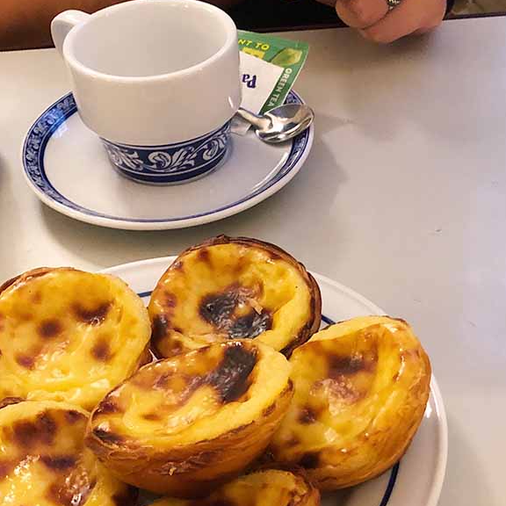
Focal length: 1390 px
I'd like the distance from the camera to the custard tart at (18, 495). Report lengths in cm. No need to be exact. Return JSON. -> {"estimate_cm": 53}
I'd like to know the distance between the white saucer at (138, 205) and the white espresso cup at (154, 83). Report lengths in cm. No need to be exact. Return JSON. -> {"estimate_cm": 6}
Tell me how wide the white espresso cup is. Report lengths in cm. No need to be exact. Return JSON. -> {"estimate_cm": 9}
